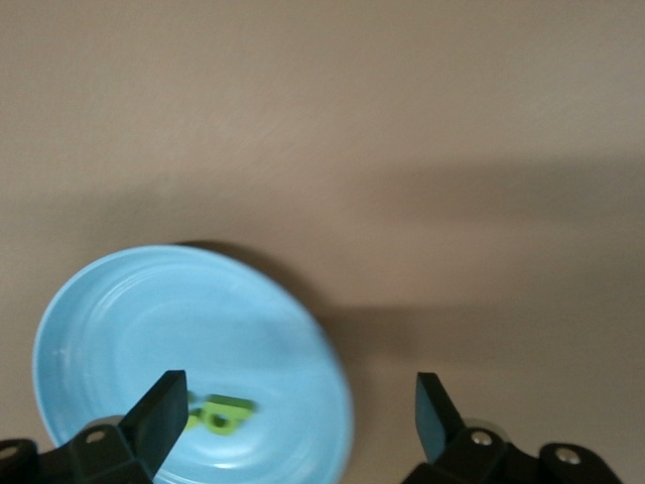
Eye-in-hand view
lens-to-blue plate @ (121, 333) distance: 25.2 centimeters.
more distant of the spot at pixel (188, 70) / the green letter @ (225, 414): The green letter @ (225, 414).
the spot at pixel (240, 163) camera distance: 22.1 centimeters.
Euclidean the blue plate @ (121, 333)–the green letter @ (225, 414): 8.6 centimeters.
